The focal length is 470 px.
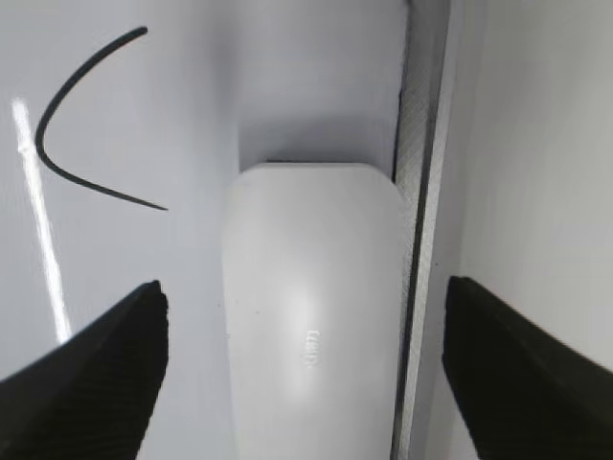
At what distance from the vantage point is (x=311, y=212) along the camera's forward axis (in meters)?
0.17

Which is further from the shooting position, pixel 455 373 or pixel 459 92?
pixel 459 92

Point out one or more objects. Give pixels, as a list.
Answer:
- eraser [312,316]

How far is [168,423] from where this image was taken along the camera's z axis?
22.6 cm

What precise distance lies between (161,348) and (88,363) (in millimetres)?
34

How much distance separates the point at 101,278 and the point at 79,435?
0.441ft

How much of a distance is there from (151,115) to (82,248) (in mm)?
65

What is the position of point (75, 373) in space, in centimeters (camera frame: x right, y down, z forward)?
(-3.9, 2.7, 7.9)

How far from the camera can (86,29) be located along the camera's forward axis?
0.17m

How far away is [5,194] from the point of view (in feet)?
0.62

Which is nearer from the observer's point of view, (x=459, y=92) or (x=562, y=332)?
(x=459, y=92)

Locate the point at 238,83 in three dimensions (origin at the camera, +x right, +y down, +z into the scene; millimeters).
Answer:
(-26, -47, 171)

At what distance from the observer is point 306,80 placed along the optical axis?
17.0cm

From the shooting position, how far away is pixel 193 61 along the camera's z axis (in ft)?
0.56

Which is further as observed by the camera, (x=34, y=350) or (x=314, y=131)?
(x=34, y=350)

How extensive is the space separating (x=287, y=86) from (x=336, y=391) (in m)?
0.12

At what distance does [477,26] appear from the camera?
165 millimetres

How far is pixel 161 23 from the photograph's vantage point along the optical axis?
0.17 m
